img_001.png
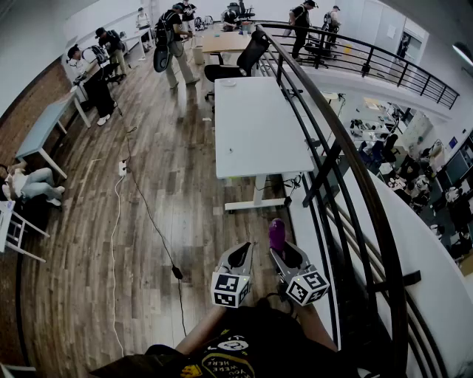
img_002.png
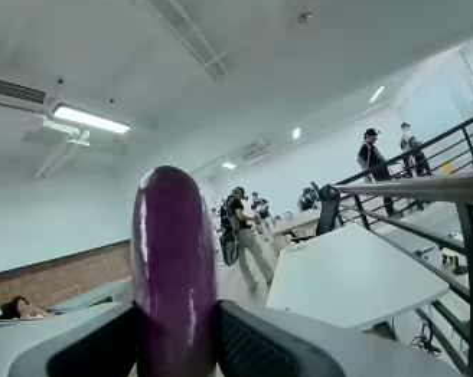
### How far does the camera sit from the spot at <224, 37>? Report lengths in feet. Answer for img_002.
9.2 feet

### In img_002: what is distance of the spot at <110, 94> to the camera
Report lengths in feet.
8.7 feet

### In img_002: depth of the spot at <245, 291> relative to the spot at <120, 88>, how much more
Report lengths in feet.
1.7 feet

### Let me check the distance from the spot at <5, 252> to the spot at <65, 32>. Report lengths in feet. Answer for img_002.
9.3 feet

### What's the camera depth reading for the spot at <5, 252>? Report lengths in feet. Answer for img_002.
5.7 feet

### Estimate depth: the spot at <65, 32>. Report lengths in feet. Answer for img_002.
4.9 feet

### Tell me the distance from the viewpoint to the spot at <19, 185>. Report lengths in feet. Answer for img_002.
7.2 feet

